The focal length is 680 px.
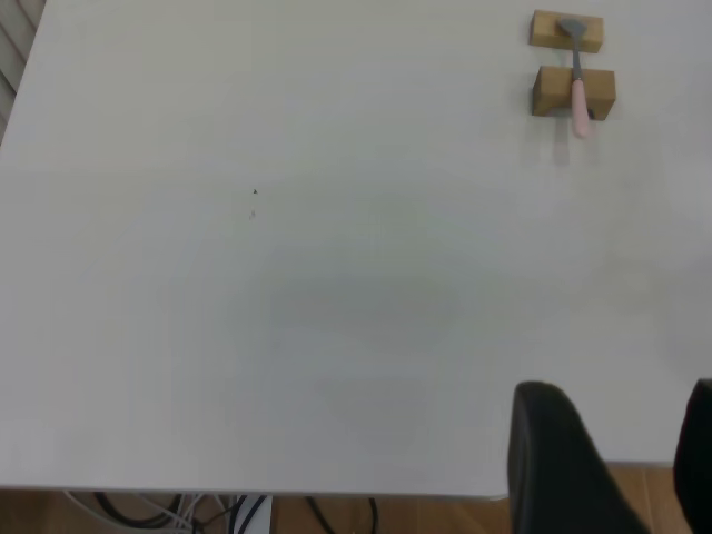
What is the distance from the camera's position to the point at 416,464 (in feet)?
1.506

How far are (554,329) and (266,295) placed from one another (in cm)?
21.4

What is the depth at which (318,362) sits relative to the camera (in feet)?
1.605

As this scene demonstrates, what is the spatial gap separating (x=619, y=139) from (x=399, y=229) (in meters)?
0.200

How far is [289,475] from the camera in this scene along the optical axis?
457mm

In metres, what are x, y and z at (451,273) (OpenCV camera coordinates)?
(0.067, -0.002, 0.518)

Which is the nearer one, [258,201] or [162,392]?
[162,392]

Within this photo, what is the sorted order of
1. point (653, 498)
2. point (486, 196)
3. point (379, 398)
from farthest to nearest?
point (653, 498) > point (486, 196) > point (379, 398)

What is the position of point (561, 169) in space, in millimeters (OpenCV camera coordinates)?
(160, -86, 555)

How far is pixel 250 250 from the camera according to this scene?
0.528 m

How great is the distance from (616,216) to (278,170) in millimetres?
271

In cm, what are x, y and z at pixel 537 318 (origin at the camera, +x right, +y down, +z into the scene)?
(12.8, 3.2, 50.2)

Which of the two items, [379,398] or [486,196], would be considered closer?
[379,398]

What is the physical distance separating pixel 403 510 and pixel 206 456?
0.752m

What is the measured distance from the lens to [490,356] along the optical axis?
49.0cm

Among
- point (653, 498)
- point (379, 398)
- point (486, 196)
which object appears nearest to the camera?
point (379, 398)

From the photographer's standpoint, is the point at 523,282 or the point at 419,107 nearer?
the point at 523,282

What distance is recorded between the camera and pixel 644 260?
520 mm

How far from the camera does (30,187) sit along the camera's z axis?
55.4cm

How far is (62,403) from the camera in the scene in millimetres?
479

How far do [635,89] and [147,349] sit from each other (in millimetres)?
453

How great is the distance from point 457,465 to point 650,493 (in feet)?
2.860

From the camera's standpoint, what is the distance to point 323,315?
0.504 meters
